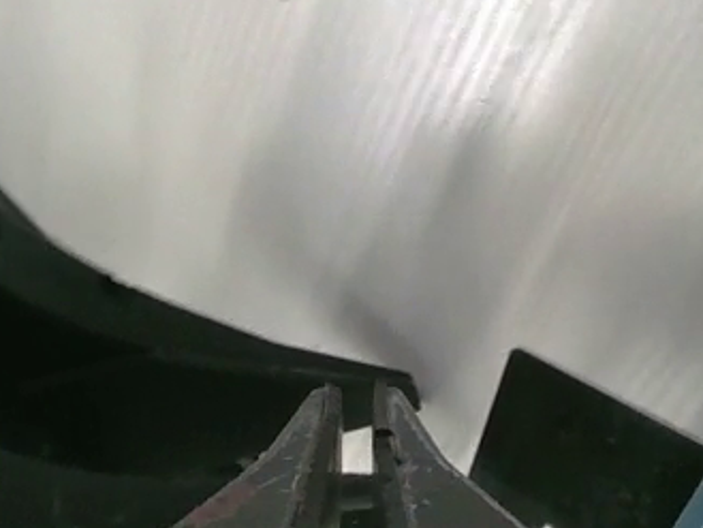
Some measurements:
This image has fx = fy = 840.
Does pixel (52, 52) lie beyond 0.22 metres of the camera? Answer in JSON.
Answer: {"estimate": true}
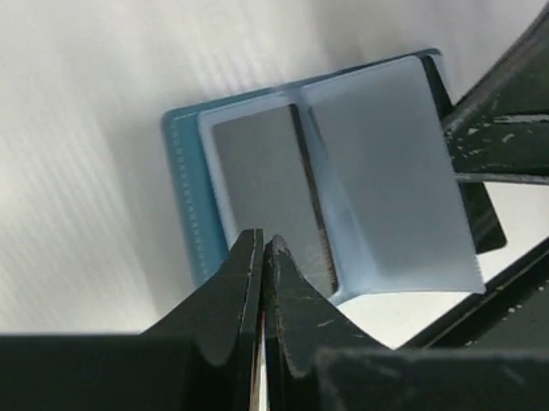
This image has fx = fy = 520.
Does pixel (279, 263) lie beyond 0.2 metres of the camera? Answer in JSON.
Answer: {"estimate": false}
